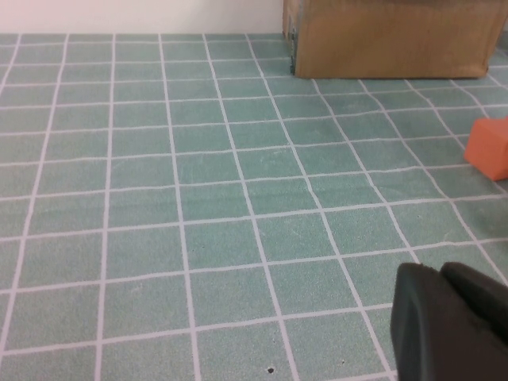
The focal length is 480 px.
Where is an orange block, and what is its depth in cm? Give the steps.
Location: (487, 144)
Endpoints: (486, 118), (486, 175)
Span in the image = 175 - 118 = 57 px
Real span ~ 4.3 cm
Distance from the camera = focal length * real span / span in the image = 480 * 4.3 / 57 = 36.2 cm
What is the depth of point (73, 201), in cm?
33.2
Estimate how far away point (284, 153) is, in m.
0.386
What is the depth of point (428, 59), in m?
0.478
